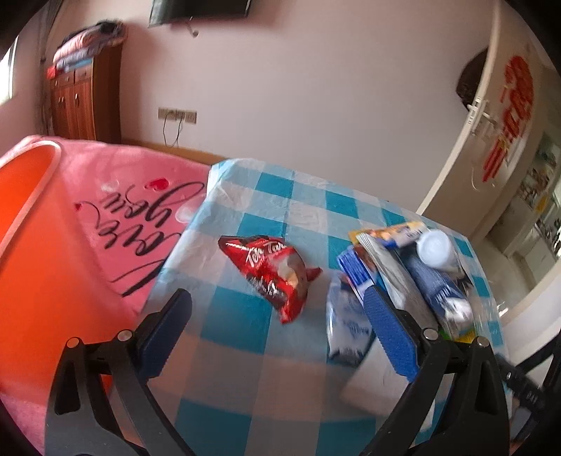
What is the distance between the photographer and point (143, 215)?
367 mm

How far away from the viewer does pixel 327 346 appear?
6.91 inches

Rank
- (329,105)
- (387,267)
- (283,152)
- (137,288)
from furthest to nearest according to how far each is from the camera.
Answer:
(283,152)
(329,105)
(137,288)
(387,267)

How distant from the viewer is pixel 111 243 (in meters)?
0.31

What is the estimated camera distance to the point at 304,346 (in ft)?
0.56

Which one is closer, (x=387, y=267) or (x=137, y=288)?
(x=387, y=267)

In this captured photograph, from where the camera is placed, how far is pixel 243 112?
121.7 cm

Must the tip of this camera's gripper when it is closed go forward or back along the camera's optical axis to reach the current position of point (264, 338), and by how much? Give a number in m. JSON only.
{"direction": "forward", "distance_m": 0.040}

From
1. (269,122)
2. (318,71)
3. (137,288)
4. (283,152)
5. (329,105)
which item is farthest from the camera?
(283,152)

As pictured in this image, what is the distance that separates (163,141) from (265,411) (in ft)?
5.90

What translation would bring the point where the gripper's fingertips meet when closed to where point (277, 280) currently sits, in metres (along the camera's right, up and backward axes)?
(0.001, -0.009, -0.053)

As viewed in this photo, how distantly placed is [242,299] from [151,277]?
186 millimetres

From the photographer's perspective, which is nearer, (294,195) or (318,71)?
(294,195)

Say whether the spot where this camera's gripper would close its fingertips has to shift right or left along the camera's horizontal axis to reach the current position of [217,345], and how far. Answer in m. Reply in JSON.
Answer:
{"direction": "left", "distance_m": 0.049}

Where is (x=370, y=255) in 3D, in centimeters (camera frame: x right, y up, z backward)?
(8.5, -2.4, -18.1)

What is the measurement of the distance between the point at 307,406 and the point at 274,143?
1391 mm

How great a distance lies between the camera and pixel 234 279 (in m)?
0.21

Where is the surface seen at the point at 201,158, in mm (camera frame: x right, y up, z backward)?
(-570, 530, -1480)

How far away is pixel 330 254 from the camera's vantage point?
10.23 inches

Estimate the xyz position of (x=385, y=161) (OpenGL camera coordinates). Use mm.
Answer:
(713, 450, -1246)

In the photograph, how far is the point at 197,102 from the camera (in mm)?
1206

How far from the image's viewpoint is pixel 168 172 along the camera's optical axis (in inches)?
18.74

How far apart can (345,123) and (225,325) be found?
4.267 ft

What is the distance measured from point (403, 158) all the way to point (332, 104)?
1.937 ft

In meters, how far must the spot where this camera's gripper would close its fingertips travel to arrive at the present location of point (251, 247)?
0.08

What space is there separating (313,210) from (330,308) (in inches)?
6.56

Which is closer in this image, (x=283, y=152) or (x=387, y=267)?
(x=387, y=267)
